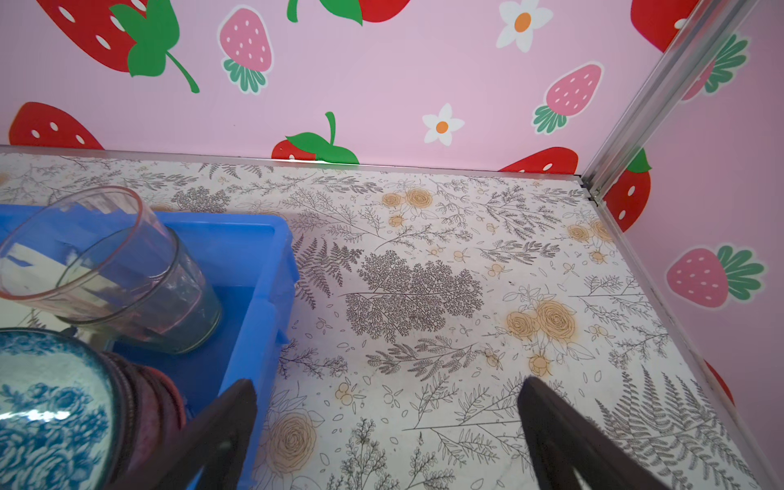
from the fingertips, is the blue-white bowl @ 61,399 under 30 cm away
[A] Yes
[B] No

[A]

